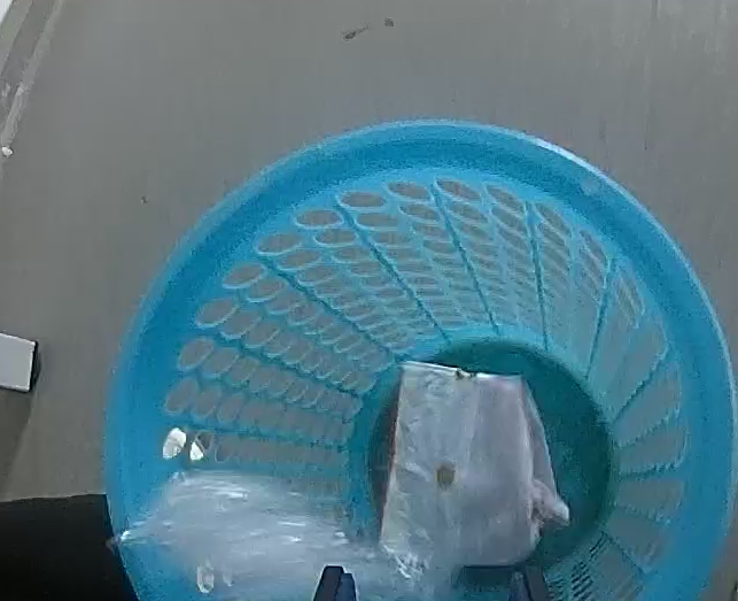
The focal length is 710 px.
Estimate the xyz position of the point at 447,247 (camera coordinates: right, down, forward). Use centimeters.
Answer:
(4.3, -3.0, 39.3)

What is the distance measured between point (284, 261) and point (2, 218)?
0.552 m

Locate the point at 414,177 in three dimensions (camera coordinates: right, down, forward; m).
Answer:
(0.021, -0.058, 0.326)

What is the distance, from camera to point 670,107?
53.5cm

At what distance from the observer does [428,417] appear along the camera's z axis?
0.480 m

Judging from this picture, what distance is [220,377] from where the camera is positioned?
0.375m

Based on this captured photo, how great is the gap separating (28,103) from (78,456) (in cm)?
45.6

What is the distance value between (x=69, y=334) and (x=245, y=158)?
0.246 meters

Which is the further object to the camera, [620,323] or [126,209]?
[126,209]

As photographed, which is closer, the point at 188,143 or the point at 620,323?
the point at 620,323

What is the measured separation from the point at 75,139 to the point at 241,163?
238mm

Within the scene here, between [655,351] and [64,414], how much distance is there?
22.04 inches

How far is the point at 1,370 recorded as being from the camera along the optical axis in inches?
24.69

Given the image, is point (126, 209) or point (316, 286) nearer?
point (316, 286)

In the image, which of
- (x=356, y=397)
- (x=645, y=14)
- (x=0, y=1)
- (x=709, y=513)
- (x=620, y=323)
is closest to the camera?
(x=709, y=513)

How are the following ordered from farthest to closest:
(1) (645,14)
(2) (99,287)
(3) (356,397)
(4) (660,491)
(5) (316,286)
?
1. (2) (99,287)
2. (1) (645,14)
3. (3) (356,397)
4. (5) (316,286)
5. (4) (660,491)

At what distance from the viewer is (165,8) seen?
0.754m

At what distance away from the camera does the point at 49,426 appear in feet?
2.127

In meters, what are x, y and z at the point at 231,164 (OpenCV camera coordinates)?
(-0.130, -0.131, 0.656)

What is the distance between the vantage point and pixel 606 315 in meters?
0.350

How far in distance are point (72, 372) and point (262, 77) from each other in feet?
1.120

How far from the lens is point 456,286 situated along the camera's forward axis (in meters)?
0.441

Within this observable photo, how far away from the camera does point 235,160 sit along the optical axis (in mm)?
655
